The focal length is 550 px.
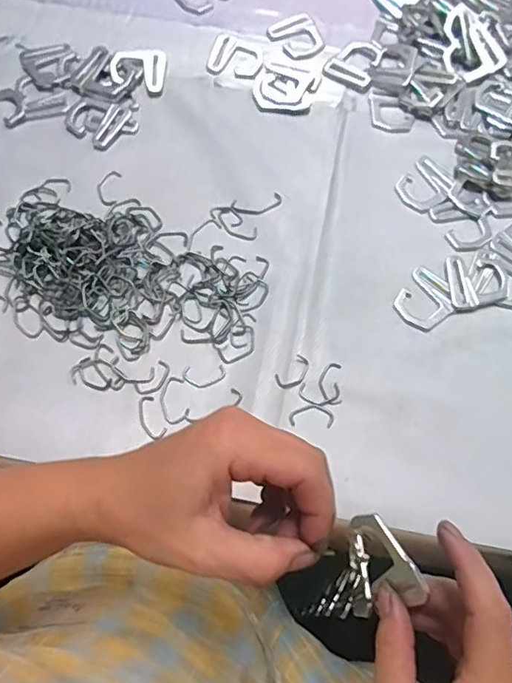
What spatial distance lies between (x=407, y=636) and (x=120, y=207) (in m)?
0.398

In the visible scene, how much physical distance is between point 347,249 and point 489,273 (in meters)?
0.121

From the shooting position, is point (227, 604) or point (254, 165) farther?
point (254, 165)

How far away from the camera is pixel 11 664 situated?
0.227 m

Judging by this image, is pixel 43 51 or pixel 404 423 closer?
pixel 404 423

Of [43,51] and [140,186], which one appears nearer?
[140,186]

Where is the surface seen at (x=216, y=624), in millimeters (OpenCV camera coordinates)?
(-27, 197, 374)

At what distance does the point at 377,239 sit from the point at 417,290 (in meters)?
0.058

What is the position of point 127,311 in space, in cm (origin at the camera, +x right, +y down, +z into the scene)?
(-10.4, -2.3, 45.6)

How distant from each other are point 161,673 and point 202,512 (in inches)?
4.68

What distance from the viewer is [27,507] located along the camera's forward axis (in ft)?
0.862

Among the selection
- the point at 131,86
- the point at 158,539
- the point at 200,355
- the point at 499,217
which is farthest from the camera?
the point at 131,86

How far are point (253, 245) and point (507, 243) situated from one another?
0.220m

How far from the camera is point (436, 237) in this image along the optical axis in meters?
0.484

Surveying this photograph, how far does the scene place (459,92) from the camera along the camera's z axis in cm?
53.2

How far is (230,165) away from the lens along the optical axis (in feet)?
1.679

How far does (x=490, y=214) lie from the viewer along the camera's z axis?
0.493 meters

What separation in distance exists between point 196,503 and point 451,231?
1.171 ft

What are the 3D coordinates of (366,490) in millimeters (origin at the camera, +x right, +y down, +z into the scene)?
(82, 111, 402)

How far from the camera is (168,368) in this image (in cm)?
43.9

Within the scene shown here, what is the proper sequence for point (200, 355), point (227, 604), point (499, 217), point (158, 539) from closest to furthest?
point (158, 539) → point (227, 604) → point (200, 355) → point (499, 217)

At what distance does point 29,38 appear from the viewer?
570 mm

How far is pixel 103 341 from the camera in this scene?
44.8cm
